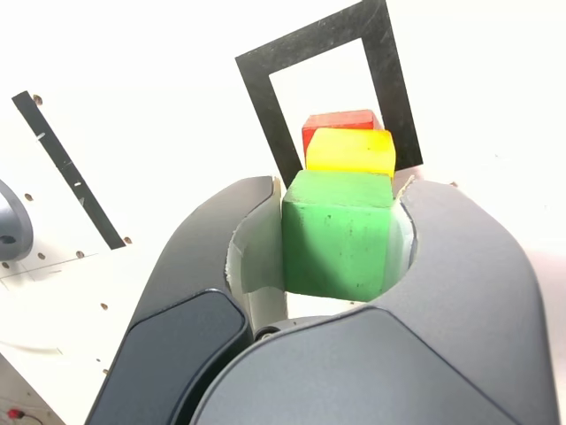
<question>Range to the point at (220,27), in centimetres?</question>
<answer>It's 21.8 cm away.</answer>
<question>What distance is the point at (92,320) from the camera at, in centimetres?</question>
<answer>The camera is 38.8 cm from the point at (92,320).</answer>
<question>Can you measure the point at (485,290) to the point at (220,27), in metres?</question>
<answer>It comes to 0.218 m.</answer>
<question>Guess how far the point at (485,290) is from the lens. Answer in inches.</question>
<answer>About 2.5 in from the camera.</answer>
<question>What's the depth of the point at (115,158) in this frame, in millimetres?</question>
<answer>The camera is 281 mm from the point at (115,158).</answer>
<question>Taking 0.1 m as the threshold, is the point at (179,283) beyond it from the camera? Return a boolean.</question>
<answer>false</answer>
